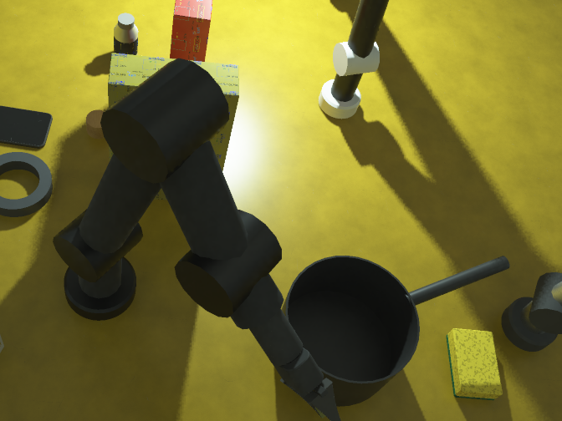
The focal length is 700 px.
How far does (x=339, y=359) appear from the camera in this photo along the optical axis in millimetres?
1096

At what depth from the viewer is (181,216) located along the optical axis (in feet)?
2.289

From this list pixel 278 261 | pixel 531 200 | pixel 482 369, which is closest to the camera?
pixel 278 261

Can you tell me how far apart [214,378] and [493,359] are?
0.441 meters

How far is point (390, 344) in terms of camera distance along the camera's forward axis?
1.124 m

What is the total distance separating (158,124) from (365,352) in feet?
2.079

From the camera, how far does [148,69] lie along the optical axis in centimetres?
97.4

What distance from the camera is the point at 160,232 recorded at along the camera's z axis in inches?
45.61

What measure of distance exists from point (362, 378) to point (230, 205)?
19.45 inches

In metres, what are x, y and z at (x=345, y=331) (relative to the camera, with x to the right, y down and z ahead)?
(0.104, 0.193, 1.124)

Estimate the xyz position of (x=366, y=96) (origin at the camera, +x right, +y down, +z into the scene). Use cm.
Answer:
(17.3, -23.0, 141.9)

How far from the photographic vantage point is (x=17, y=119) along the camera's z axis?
3.980ft

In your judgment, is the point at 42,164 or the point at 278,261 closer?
the point at 278,261

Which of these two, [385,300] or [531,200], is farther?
[531,200]

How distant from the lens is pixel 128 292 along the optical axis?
3.453 ft

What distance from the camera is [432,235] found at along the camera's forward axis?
4.148 feet

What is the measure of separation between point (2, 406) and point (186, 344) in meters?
0.272

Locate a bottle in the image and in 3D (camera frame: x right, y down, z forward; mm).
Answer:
(125, 35), at (-285, -322, 1282)

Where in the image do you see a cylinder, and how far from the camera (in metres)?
(94, 124), 1.213 metres
